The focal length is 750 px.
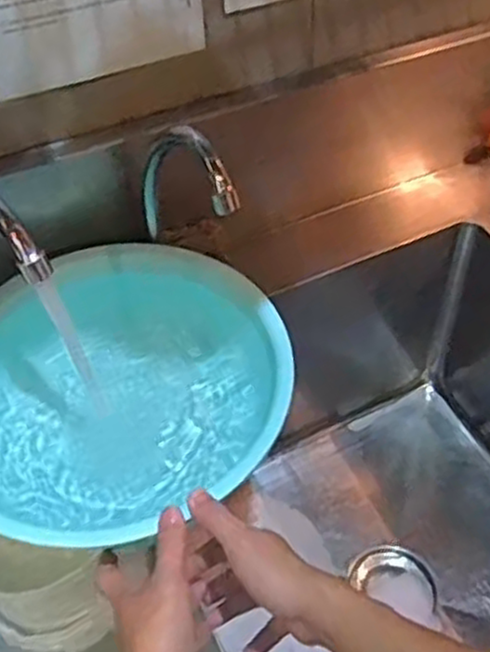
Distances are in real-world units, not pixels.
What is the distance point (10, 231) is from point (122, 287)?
9.22 inches

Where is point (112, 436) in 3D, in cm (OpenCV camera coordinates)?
(-12.5, 10.4, 73.0)

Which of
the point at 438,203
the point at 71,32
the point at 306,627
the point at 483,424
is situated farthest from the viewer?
the point at 483,424

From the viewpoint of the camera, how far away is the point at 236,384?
74.8 centimetres

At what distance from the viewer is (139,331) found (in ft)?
2.543

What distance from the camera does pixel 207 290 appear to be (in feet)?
2.551

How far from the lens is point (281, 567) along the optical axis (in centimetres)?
54.3

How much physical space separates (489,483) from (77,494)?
66.6 cm

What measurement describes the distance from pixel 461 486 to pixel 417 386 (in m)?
0.172

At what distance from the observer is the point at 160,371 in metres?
0.758

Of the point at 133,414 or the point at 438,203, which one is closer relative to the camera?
the point at 133,414

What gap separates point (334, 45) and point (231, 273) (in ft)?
0.966

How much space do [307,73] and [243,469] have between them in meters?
0.455

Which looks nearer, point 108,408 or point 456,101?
point 108,408

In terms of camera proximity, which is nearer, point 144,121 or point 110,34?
point 110,34

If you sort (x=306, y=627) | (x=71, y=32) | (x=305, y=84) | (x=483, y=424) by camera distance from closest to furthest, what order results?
(x=306, y=627) → (x=71, y=32) → (x=305, y=84) → (x=483, y=424)

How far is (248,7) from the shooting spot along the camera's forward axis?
0.744 metres

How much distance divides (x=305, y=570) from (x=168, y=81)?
0.498 meters

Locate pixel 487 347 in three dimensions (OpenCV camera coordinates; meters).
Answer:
(0.367, 0.033, 1.118)

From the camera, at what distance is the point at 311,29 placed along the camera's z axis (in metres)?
0.795

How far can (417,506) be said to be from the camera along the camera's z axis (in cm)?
111.0

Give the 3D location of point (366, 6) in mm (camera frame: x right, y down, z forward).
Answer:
(137, -359, 803)

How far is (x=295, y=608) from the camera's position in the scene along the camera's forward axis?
53.3cm
